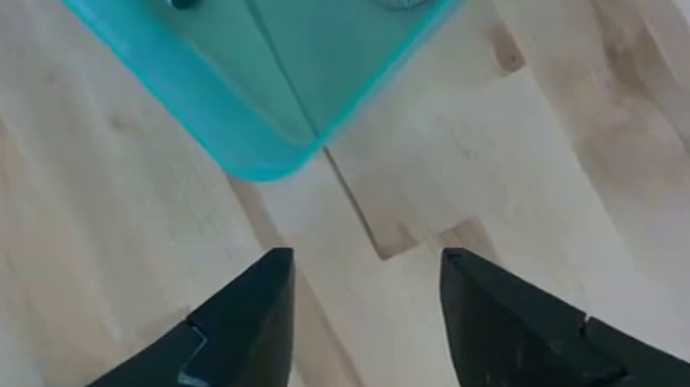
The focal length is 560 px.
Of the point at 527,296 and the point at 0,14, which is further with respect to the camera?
the point at 0,14

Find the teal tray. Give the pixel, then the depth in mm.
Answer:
(279, 150), 237 mm

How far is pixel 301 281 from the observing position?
24.4 centimetres

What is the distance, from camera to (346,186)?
237 millimetres

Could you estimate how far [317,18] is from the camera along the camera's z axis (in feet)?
0.76

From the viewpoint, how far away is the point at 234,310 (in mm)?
79

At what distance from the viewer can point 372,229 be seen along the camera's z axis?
237 mm

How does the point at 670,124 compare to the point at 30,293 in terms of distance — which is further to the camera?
the point at 30,293

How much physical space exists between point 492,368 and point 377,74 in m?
0.16

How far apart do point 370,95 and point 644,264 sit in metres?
0.12

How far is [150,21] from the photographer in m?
0.24

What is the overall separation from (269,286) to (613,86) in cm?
18.0

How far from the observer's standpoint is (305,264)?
243 mm

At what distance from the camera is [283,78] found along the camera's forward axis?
0.774 feet

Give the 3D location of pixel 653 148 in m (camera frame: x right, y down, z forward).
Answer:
(0.117, -0.017, 0.216)

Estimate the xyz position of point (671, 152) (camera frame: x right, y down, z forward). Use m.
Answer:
(0.123, -0.016, 0.215)

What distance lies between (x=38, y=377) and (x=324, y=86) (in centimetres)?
19.8

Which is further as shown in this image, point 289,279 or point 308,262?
point 308,262
